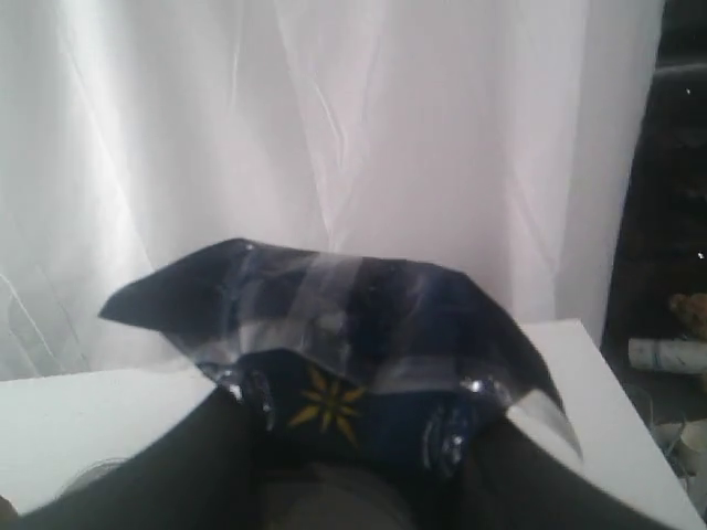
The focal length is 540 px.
[request] Depth of the surface at (123, 89) from the viewer?
[A] 55.5 centimeters [B] 108.2 centimeters
[reply] [A] 55.5 centimeters
[request] Are the camera and the surface at (96, 391) separated by more than 100 centimeters?
[A] Yes [B] No
[reply] [B] No
[request] The surface at (498, 194) vs the surface at (669, 107), which is nearer the lens?
[A] the surface at (498, 194) [B] the surface at (669, 107)
[reply] [A] the surface at (498, 194)
[request] how about the surface at (536, 289), is it farther than 100 centimeters from the camera
[A] No [B] Yes
[reply] [A] No
